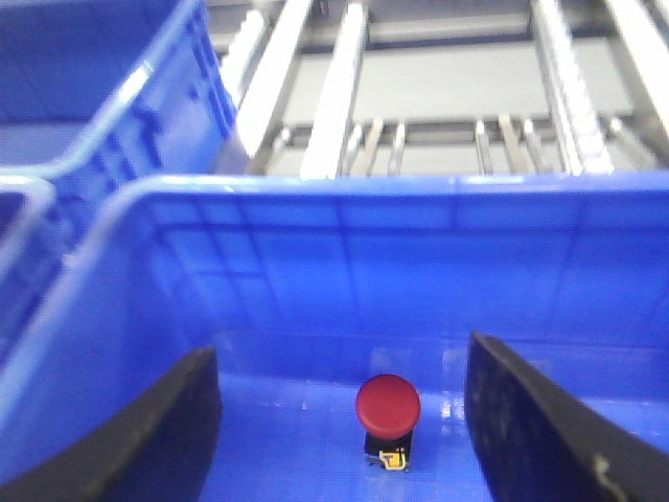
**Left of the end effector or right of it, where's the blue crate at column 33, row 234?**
Left.

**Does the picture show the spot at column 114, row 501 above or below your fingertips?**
Below.

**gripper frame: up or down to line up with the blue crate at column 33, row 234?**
Down.

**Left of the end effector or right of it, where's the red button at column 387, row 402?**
Right.

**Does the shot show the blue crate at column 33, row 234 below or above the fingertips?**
Above.

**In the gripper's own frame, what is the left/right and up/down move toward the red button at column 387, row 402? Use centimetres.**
3.0 centimetres right, then 12.5 centimetres down.

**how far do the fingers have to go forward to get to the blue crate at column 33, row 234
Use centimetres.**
20.5 centimetres.

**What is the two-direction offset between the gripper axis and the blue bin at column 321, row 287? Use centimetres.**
0.9 centimetres left, then 9.2 centimetres down.

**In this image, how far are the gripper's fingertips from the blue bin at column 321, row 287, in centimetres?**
25.5 centimetres.

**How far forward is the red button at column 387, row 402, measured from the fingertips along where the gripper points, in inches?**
5.9 inches.

